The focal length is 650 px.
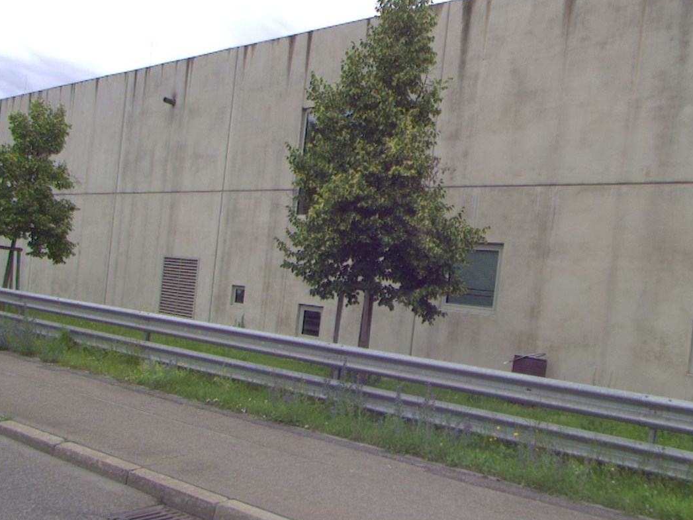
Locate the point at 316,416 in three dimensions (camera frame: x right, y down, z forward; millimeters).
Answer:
(-345, 1757, 7567)

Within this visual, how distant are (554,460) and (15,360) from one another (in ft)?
27.5

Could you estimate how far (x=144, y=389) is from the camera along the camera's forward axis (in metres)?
8.92

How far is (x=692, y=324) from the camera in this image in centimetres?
980

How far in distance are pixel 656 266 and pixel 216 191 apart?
452 inches

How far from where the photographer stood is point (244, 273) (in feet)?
54.9

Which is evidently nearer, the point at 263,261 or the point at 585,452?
the point at 585,452

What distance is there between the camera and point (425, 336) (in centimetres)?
1298

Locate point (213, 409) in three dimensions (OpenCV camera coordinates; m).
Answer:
(-1.64, 1.78, 8.08)

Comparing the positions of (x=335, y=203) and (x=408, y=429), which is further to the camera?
(x=335, y=203)

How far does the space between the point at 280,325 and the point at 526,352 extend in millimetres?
6386

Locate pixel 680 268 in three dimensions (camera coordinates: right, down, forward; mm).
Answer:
(5270, 118, 10024)

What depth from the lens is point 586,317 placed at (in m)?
10.9

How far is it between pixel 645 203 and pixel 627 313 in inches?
69.2

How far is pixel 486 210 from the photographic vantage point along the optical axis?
1242 cm

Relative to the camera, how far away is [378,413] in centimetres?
790

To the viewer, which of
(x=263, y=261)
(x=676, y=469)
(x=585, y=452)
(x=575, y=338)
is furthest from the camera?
(x=263, y=261)

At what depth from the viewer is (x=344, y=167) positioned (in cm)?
1004

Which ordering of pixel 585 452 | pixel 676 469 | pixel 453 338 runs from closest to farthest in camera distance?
pixel 676 469, pixel 585 452, pixel 453 338

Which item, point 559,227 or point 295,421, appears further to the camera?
point 559,227

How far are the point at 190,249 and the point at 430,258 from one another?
10154 millimetres

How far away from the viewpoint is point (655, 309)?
10183mm

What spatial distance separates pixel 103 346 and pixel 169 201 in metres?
8.35
